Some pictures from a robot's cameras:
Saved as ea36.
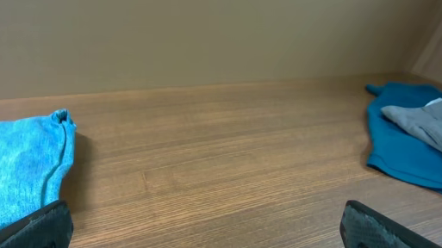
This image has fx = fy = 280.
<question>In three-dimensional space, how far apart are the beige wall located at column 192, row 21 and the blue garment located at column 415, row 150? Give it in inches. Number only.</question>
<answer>18.6</answer>
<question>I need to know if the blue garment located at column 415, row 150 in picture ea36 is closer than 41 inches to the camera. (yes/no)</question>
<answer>yes</answer>
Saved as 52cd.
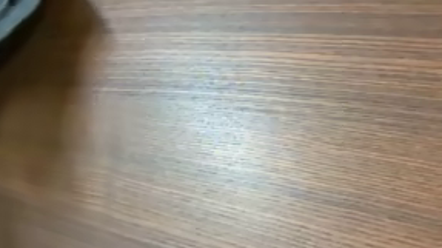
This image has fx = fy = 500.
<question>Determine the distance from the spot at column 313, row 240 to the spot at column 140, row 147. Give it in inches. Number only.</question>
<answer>5.7</answer>
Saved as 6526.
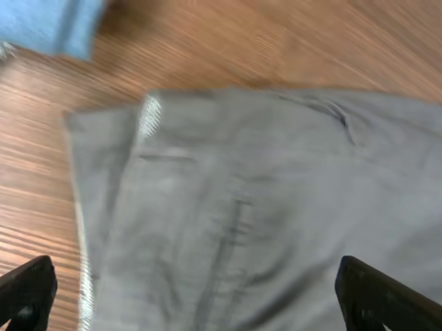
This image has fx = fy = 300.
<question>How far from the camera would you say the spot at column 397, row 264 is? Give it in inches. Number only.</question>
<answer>13.8</answer>
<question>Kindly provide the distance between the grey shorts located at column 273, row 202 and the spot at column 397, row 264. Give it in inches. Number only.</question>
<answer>7.5</answer>
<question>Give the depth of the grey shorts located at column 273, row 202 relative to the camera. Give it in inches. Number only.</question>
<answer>10.7</answer>
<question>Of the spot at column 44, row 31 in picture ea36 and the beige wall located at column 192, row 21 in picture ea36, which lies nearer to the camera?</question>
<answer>spot at column 44, row 31 in picture ea36</answer>
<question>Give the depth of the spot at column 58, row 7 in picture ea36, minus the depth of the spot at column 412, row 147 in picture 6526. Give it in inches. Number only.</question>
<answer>5.7</answer>
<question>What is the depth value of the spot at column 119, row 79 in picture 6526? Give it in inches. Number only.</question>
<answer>8.2</answer>
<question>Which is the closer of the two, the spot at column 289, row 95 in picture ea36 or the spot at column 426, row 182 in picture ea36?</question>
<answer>spot at column 426, row 182 in picture ea36</answer>
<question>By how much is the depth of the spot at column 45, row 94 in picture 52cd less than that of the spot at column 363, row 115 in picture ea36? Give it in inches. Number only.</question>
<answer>7.4</answer>
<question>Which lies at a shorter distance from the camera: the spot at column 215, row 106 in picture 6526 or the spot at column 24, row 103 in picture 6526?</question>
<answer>spot at column 24, row 103 in picture 6526</answer>
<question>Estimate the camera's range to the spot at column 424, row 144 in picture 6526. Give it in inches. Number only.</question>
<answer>12.9</answer>
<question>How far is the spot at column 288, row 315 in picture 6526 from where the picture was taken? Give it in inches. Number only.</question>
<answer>12.0</answer>
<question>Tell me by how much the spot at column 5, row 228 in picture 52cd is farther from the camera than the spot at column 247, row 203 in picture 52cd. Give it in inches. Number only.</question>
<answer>4.7</answer>
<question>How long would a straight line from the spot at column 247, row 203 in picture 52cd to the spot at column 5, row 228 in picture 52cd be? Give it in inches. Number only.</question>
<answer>9.3</answer>
